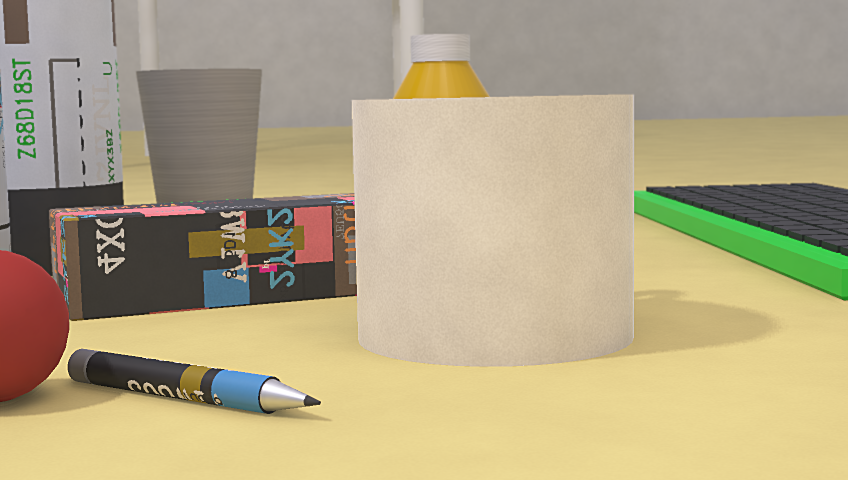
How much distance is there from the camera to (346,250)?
0.470m

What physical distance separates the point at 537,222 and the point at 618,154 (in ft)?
0.117

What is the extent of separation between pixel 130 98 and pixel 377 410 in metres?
3.454

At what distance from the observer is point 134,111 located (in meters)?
3.614

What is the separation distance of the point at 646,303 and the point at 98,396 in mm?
210

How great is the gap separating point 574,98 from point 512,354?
7.5 cm

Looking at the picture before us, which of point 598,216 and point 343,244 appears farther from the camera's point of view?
point 343,244

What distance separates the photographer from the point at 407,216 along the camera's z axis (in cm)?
34.9

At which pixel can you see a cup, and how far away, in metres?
[201, 132], 0.636 metres

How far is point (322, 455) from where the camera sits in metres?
0.262

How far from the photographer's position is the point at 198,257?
1.466 feet

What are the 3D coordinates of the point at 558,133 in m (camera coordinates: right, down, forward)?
(0.038, -0.030, 0.340)

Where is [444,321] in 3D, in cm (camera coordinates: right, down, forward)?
(0.6, 2.3, 34.7)

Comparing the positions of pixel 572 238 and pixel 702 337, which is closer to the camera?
pixel 572 238

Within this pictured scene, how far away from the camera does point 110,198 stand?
0.567 m

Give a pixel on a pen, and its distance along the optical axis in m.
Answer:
[186, 381], 0.307 m

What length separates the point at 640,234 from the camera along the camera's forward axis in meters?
0.664

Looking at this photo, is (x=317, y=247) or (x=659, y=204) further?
(x=659, y=204)

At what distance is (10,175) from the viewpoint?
21.23 inches
